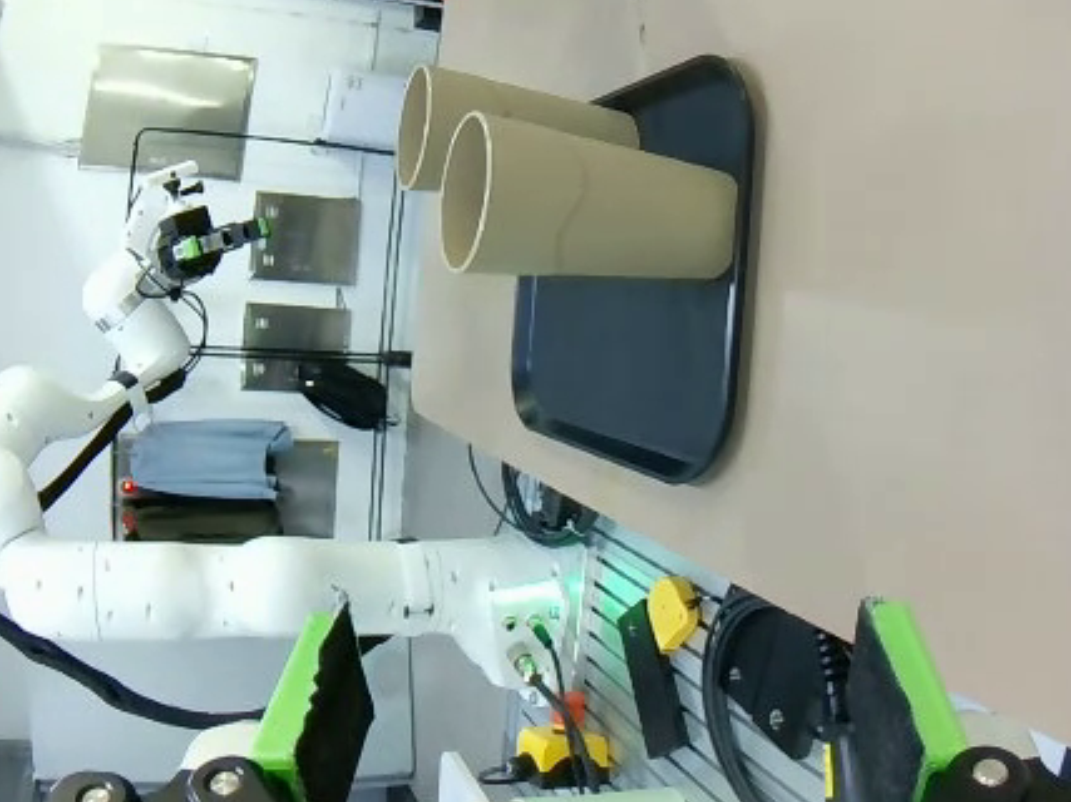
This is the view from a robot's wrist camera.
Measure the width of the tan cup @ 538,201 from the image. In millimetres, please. roughly 71 mm
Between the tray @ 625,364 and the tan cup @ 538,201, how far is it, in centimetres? The distance is about 21.1 cm.
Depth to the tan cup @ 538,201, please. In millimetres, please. Somewhere near 446 mm.
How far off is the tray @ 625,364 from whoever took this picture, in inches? 25.0 in.
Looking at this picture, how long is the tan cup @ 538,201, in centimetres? It measures roughly 16.6 cm.
